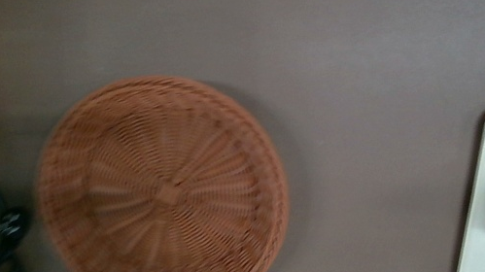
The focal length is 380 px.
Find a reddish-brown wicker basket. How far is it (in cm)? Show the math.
Position in the image: (164, 197)
Endpoints: (58, 249), (271, 142)
Apparent span = √((271 - 58)² + (249 - 142)²) = 238 px
Real span ≈ 28.3 cm
Depth = focal length × real span / apparent span = 380 × 28.3 / 238 = 45.2 cm
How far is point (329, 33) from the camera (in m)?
0.452
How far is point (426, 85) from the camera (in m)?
0.460
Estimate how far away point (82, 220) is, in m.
0.468
